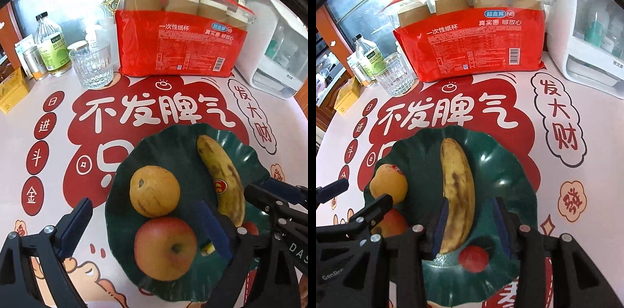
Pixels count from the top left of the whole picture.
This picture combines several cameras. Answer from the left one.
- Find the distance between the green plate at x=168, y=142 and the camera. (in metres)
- about 0.19 metres
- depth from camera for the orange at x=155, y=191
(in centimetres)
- about 13 centimetres
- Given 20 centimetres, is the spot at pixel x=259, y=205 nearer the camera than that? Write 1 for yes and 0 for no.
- 1
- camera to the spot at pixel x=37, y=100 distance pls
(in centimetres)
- about 25 centimetres
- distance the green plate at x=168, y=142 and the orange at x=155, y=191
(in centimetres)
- about 8 centimetres
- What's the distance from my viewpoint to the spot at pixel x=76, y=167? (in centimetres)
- about 19 centimetres
